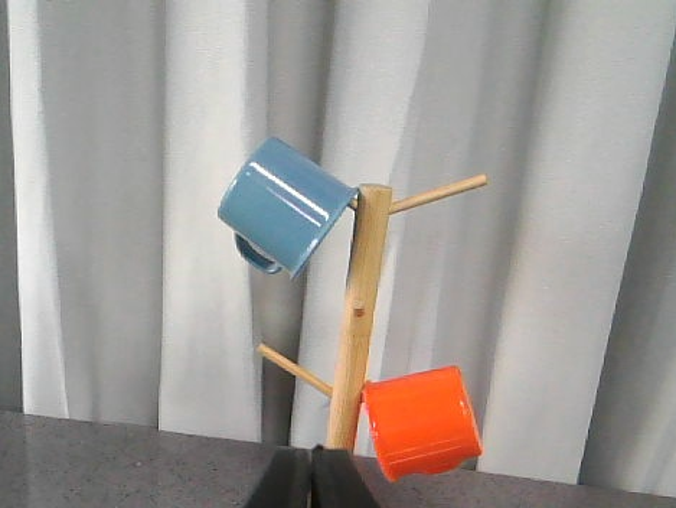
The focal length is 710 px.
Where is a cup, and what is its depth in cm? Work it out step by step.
Location: (280, 205)
Edge pixels: (235, 179), (320, 238)
Apparent span = sqrt((320 - 235)^2 + (238 - 179)^2) = 103 px
True span ≈ 6.6 cm
Depth = focal length * true span / apparent span = 710 * 6.6 / 103 = 45.5 cm
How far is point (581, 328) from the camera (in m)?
0.619
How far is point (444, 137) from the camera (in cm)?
58.9
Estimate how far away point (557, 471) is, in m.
0.684
